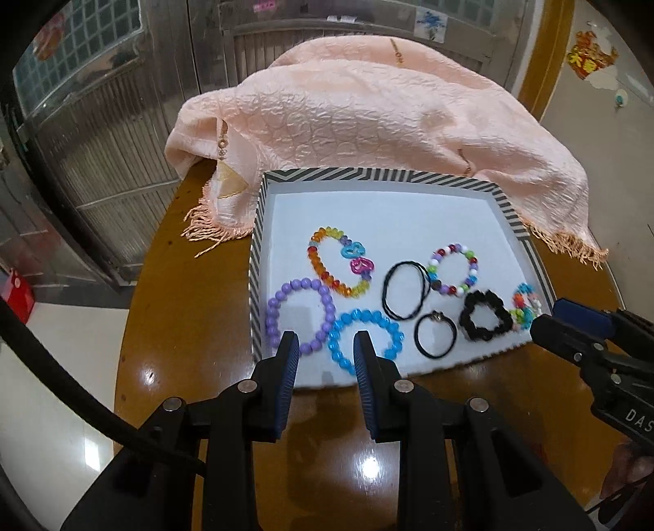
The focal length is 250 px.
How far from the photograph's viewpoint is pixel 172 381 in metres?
0.184

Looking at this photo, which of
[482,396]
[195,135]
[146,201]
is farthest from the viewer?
[146,201]

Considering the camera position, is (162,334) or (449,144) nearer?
(162,334)

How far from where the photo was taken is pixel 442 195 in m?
0.315

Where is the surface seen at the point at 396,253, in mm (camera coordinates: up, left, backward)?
(22, -73, -261)

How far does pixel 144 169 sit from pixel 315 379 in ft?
2.669

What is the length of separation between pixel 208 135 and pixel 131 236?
943mm

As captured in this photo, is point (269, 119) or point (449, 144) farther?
point (449, 144)

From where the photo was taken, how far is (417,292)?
0.239 metres

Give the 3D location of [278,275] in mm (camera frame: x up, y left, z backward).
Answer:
(-1, 47, -240)

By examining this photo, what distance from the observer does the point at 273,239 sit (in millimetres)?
260

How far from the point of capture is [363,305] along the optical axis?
0.230m

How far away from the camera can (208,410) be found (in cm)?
6.9

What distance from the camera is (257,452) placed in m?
0.161

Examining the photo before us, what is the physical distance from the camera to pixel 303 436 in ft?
0.562

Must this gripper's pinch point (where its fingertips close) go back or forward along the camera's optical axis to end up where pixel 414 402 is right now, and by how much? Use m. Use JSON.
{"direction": "back", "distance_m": 0.062}

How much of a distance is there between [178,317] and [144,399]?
94 mm

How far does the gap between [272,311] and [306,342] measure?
4.1cm

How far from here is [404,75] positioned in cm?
31.2

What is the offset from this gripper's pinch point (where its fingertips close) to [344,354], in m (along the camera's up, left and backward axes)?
(-0.033, -0.015, -0.076)

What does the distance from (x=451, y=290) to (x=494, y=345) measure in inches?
3.08

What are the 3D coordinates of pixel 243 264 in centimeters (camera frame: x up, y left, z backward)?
(1.1, 8.8, -25.4)

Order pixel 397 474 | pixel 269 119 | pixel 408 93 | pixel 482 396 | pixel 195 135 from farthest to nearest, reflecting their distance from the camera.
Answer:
1. pixel 408 93
2. pixel 269 119
3. pixel 195 135
4. pixel 482 396
5. pixel 397 474

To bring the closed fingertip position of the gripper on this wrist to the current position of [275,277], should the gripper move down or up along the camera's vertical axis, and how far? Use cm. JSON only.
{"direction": "up", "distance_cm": 3.1}

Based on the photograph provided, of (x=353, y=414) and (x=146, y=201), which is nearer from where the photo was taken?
(x=353, y=414)

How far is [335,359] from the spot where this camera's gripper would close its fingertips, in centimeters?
8.0

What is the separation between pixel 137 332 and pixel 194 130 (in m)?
0.238
